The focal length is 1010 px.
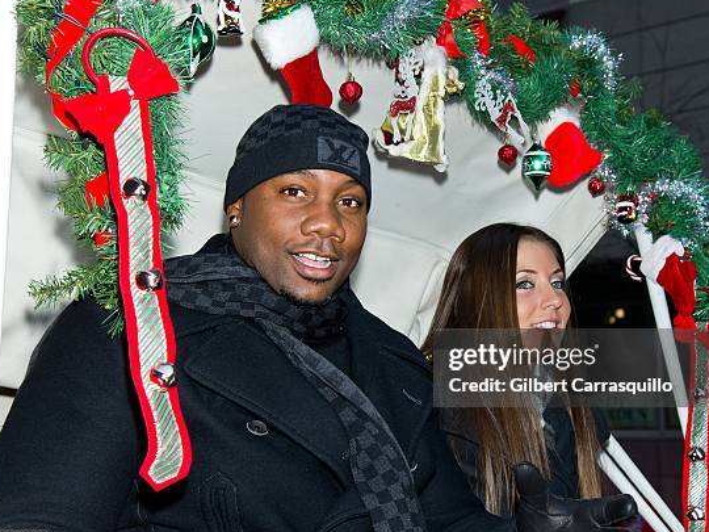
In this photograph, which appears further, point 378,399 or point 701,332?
point 701,332

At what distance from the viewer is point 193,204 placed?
2.91m

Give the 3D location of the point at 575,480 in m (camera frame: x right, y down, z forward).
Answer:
(0.66, 0.63, 2.99)

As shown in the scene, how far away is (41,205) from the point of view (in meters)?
2.51

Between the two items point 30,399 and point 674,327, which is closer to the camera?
point 30,399

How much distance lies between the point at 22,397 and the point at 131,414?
7.8 inches

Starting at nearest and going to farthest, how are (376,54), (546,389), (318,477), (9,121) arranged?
(9,121)
(318,477)
(376,54)
(546,389)

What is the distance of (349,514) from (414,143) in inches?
38.2

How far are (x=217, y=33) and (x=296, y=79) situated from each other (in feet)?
1.00

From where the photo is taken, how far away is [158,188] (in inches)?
68.4

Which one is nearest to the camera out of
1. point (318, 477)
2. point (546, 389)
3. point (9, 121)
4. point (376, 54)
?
point (9, 121)

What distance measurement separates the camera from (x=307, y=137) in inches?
83.8

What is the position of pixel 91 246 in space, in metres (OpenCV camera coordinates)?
(-0.45, -0.03, 1.72)

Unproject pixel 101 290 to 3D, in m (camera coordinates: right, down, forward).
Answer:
(-0.43, 0.04, 1.73)

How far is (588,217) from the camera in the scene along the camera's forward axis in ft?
10.8

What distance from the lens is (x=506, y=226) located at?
3.08 metres

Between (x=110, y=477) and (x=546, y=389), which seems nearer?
(x=110, y=477)

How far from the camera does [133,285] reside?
157cm

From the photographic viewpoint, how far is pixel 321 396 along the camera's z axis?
2098 millimetres

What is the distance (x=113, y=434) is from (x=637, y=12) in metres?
9.09

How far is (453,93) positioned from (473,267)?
2.10 ft

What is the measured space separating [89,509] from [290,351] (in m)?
0.56

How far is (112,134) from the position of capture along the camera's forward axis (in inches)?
63.6
